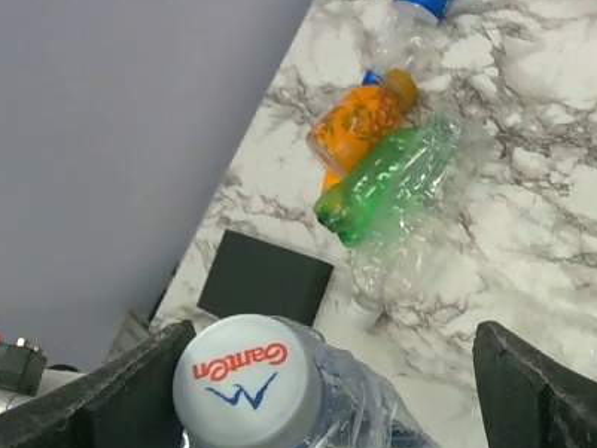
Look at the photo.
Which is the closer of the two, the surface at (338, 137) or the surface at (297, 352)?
The surface at (297, 352)

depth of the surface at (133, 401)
4.3 inches

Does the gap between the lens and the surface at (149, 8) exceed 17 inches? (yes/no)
Yes

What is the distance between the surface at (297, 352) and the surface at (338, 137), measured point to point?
17.2 inches

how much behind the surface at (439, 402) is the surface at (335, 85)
8.1 inches

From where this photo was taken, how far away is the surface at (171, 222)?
31.7 inches

